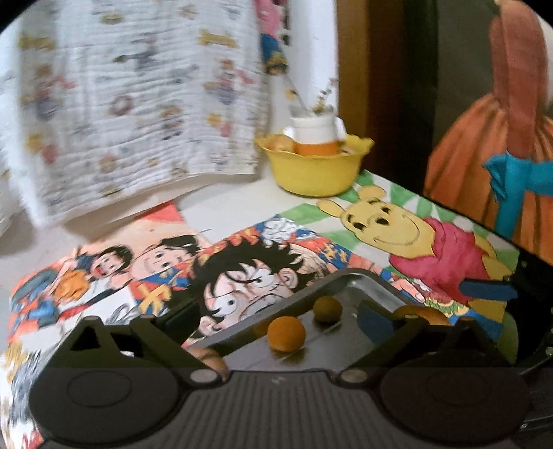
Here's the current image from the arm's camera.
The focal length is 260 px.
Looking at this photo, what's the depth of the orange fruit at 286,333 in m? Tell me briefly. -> It's roughly 0.219 meters from the lens.
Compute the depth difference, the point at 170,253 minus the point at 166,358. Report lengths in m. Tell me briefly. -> 0.297 meters more distance.
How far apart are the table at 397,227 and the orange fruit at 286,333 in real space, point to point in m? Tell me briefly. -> That's roughly 0.279 meters.
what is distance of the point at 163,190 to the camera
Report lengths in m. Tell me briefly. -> About 0.413 meters.
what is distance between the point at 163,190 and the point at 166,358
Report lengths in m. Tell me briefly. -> My estimate is 0.404 meters.
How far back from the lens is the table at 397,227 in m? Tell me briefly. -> Roughly 0.394 meters.
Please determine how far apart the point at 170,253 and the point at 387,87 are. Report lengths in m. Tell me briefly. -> Looks like 0.584 meters.
